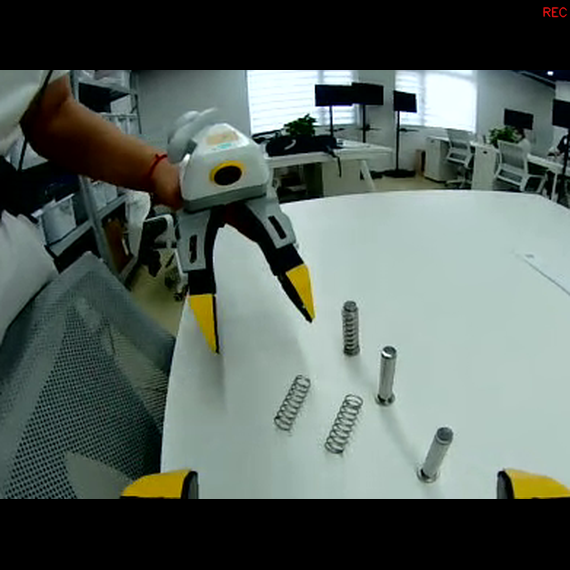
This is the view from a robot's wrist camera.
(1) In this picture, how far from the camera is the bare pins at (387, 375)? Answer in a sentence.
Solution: It's about 229 mm away.
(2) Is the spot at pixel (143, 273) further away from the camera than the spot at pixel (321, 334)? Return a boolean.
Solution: True
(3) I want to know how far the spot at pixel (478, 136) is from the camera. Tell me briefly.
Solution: Roughly 4246 mm.
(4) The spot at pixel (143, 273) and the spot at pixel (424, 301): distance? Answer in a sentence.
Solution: That's roughly 2765 mm.
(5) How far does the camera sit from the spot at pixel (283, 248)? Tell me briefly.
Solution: Estimated at 278 mm.
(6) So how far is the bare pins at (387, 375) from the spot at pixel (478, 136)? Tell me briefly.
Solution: Around 5865 mm.
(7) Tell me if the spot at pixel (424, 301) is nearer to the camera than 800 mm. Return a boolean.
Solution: True
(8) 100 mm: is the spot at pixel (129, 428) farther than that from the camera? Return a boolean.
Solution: True
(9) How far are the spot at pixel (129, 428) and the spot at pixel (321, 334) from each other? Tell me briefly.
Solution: 243 mm or so.
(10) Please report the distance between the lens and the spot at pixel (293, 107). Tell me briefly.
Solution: Roughly 4042 mm.
